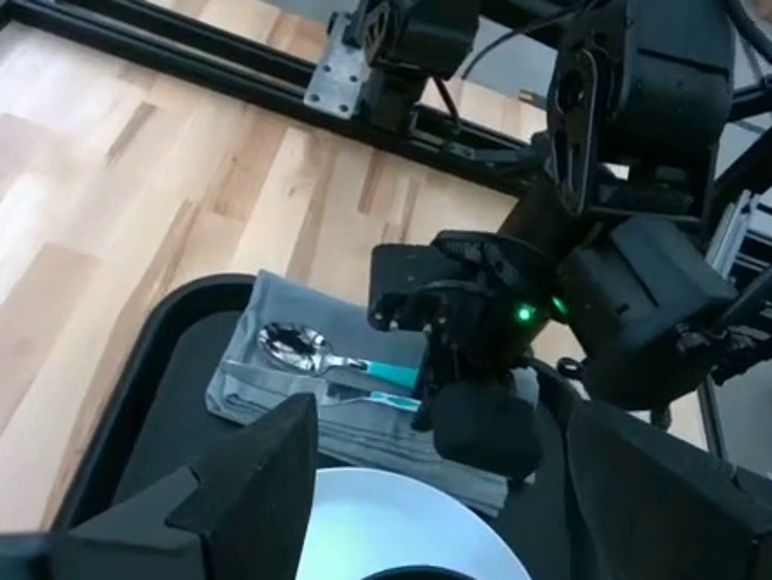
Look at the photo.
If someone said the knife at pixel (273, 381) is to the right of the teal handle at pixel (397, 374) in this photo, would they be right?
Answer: no
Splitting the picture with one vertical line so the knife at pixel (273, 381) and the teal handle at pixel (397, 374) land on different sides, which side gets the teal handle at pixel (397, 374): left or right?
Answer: right
